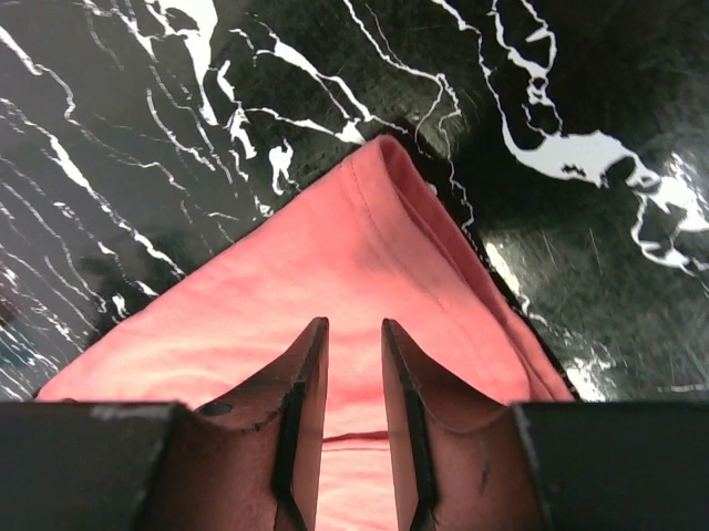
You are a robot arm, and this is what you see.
**Let me know whether the spot at pixel column 463, row 157 is farther from the camera than 230mm.
[1] Yes
[2] No**
[2] No

**The spot at pixel column 289, row 52 is it farther from camera than the spot at pixel column 269, row 185?
[1] Yes
[2] No**
[2] No

**Given the spot at pixel column 219, row 99 and the spot at pixel column 686, row 243, return the one farther from the camera.
[1] the spot at pixel column 686, row 243
[2] the spot at pixel column 219, row 99**
[2] the spot at pixel column 219, row 99

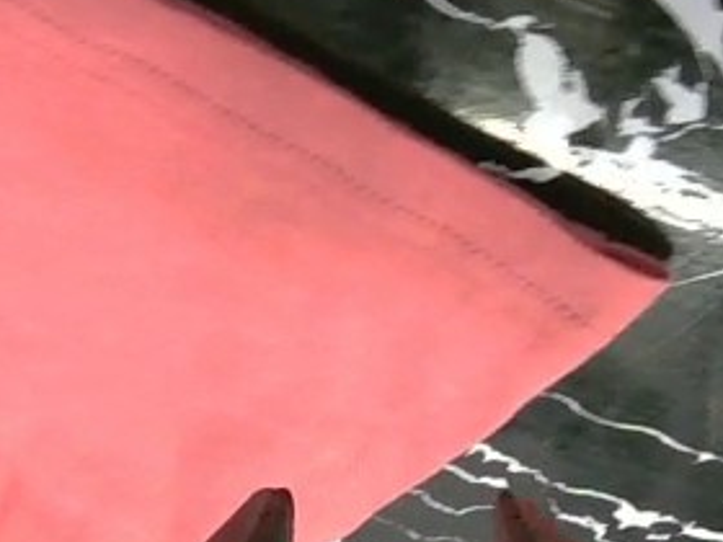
**Let me know whether the spot at pixel column 579, row 233 is farther from the camera than 200mm.
[1] Yes
[2] No**
[2] No

**The spot at pixel column 360, row 16 is it farther from camera than the spot at pixel column 6, row 230?
[1] Yes
[2] No**
[2] No

**Given the spot at pixel column 613, row 267 and the spot at pixel column 238, row 370, return the one farther from the camera.
[1] the spot at pixel column 613, row 267
[2] the spot at pixel column 238, row 370**
[2] the spot at pixel column 238, row 370

